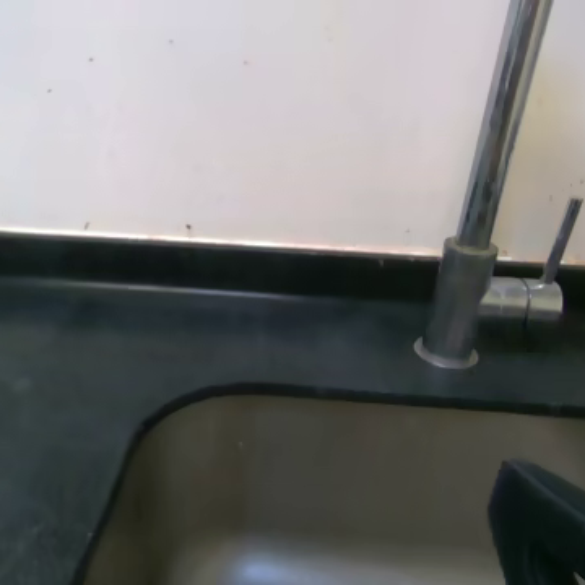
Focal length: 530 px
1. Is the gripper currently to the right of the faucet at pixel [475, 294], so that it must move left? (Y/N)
N
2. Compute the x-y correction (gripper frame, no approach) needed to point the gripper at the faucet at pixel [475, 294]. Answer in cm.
right by 16.3 cm, down by 10.4 cm
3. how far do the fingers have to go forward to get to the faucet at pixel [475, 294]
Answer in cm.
26.4 cm
